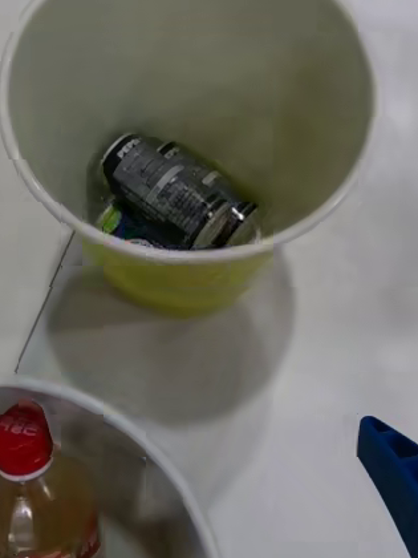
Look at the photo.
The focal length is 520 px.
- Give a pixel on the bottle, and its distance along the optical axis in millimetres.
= column 44, row 540, 283 mm
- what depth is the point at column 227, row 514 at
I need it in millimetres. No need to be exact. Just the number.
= 427
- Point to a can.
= column 177, row 195
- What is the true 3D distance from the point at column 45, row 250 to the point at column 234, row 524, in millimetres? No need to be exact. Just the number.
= 291
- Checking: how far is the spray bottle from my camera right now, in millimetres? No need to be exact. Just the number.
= not in view
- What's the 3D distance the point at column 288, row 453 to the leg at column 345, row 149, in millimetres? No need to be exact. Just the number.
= not in view
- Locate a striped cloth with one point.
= not found
